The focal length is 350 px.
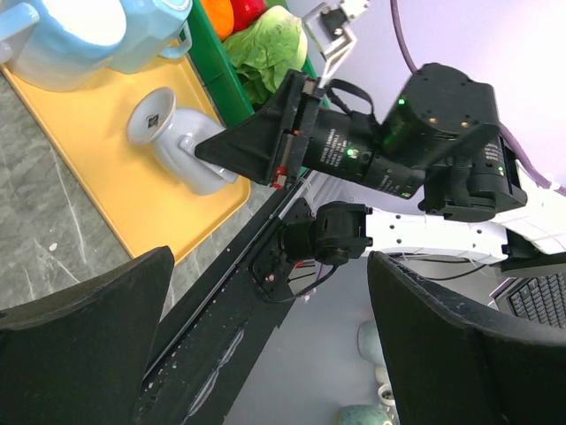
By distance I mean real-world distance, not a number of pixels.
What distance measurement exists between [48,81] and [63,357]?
334mm

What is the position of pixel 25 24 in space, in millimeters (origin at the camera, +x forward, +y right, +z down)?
(259, -194, -144)

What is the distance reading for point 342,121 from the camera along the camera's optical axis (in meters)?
0.295

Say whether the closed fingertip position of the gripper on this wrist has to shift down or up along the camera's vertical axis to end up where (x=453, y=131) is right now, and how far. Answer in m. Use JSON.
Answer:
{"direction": "up", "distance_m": 0.071}

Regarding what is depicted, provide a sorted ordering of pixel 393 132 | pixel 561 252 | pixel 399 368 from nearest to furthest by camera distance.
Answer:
pixel 399 368 < pixel 393 132 < pixel 561 252

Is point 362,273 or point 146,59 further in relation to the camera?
point 362,273

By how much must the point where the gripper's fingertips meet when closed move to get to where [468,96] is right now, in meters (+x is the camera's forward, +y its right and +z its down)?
(0.080, 0.131, -0.096)

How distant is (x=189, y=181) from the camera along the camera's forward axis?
1.190 feet

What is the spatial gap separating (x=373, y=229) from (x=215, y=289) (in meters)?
0.232

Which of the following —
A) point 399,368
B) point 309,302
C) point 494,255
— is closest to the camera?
point 399,368

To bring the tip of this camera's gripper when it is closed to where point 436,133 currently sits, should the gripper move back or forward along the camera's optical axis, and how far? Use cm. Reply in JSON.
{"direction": "forward", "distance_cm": 7.6}

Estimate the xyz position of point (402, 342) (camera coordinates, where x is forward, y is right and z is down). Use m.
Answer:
(0.103, 0.036, 0.038)

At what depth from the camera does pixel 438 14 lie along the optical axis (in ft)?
1.812

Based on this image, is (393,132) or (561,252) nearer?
(393,132)

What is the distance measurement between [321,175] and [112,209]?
454 millimetres

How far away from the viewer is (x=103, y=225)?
1.173ft

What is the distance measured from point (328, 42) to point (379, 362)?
63.9cm

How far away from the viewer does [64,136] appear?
339 millimetres

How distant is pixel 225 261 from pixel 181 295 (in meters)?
0.086

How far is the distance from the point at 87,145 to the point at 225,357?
0.299 meters

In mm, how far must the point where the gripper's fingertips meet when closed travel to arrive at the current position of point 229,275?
348

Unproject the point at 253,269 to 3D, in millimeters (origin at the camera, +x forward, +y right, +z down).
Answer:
(509, -42, 80)

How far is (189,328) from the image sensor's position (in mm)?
418

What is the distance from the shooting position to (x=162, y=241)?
40.6 centimetres

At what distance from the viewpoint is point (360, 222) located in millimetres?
493

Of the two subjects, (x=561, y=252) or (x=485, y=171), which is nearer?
(x=485, y=171)

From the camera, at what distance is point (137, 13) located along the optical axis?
326 mm
